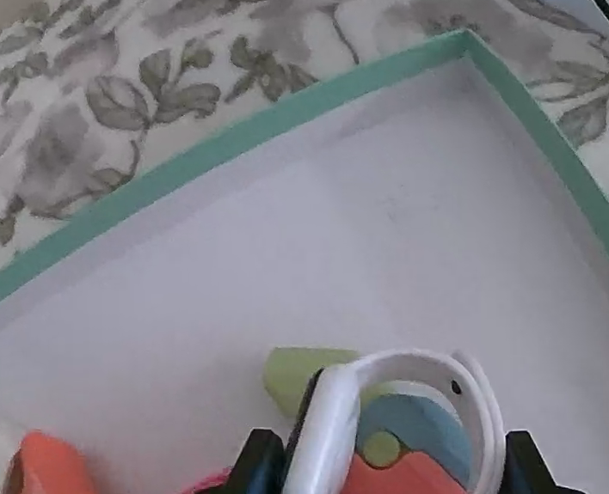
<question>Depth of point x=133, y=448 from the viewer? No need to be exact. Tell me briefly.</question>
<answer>Looks like 177 mm.</answer>
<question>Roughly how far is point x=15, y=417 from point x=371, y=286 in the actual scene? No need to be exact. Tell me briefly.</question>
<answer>roughly 165 mm</answer>
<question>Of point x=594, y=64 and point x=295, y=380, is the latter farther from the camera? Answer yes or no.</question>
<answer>No</answer>
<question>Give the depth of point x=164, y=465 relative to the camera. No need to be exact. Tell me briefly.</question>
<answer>Estimated at 170 mm.</answer>
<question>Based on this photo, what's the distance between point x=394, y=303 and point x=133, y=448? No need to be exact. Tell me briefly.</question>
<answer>Around 108 mm.</answer>
